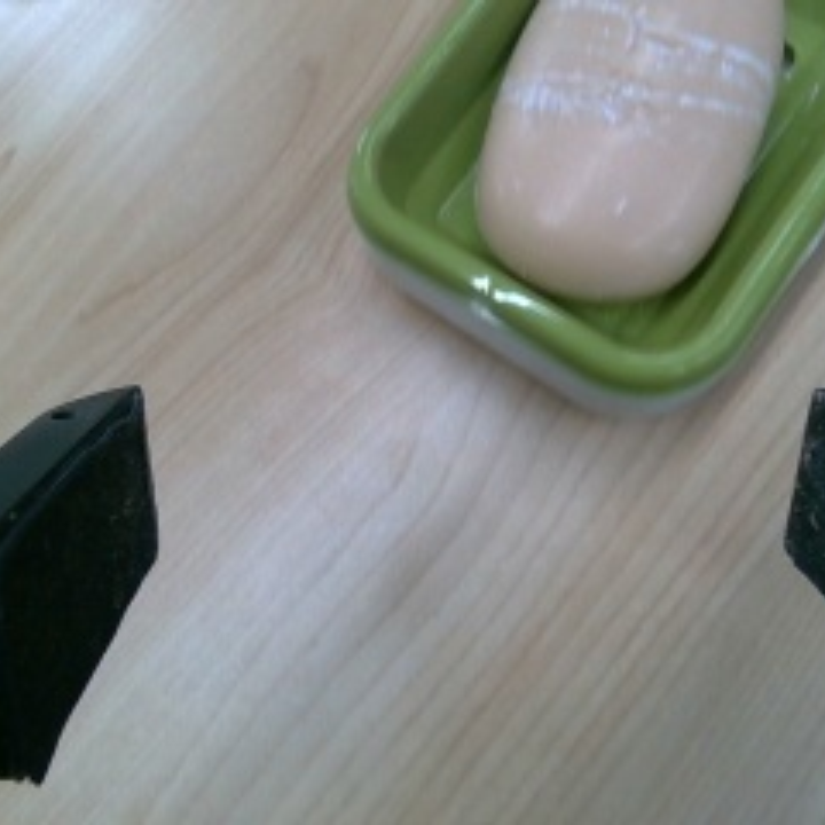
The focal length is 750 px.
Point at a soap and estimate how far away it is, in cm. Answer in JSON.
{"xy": [627, 139], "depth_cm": 15.5}
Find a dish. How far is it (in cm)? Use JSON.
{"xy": [424, 242], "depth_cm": 16.1}
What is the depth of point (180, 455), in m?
0.195
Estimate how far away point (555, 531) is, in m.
0.175
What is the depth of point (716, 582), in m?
0.167
